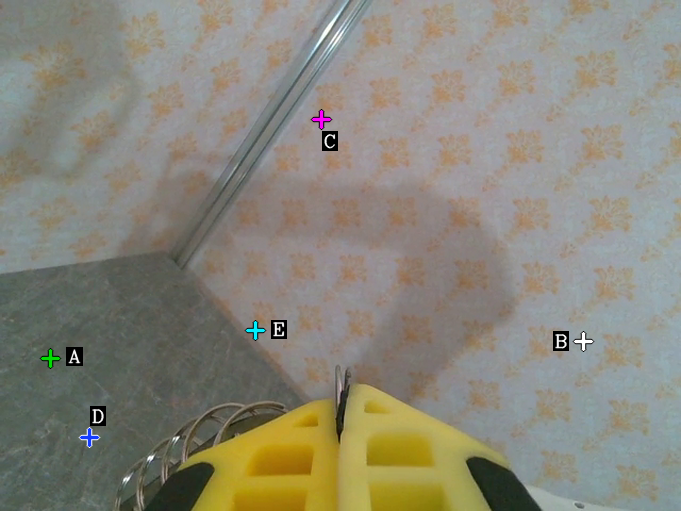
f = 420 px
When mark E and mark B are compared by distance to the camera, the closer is mark B.
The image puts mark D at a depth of 0.443 m.
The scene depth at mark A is 0.482 m.
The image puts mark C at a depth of 0.692 m.
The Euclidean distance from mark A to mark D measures 0.109 m.
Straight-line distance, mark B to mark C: 0.519 m.
